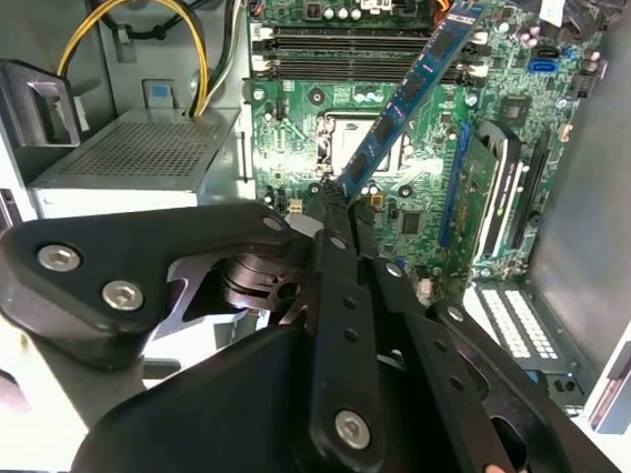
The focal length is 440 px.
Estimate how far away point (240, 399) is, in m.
0.068
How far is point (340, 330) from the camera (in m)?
0.083
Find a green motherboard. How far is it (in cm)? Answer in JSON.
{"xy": [419, 202], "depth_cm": 36.7}
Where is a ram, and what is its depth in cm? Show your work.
Pixel: (408, 92)
Endpoints: (345, 195), (472, 2)
Size in pixels = sqrt((472 - 345)^2 + (195 - 2)^2) = 231 px
Physical size ≈ 7.9 cm
Distance = focal length * physical size / size in pixels = 440 * 7.9 / 231 = 15.0 cm
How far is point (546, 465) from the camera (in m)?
0.083
